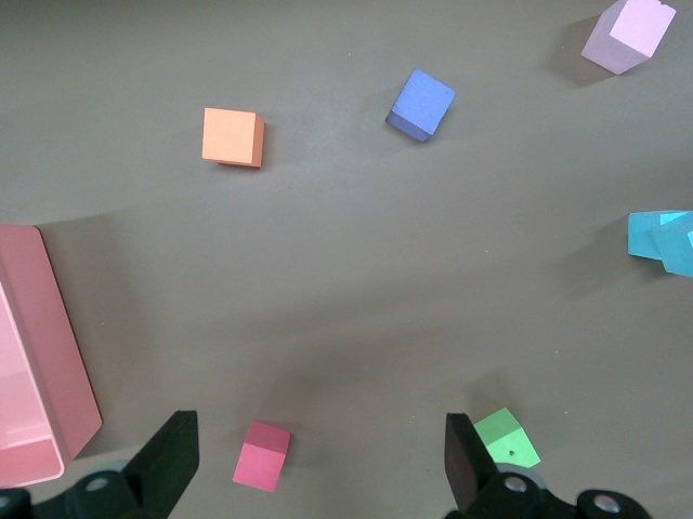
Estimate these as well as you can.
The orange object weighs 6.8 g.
Report the depth value at the red cube at (262, 456).
approx. 55.4 cm
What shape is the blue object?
A cube
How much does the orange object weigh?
6.8 g
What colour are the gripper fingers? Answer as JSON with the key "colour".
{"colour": "black"}
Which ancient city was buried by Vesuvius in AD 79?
Pompeii
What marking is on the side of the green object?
A small pale dot
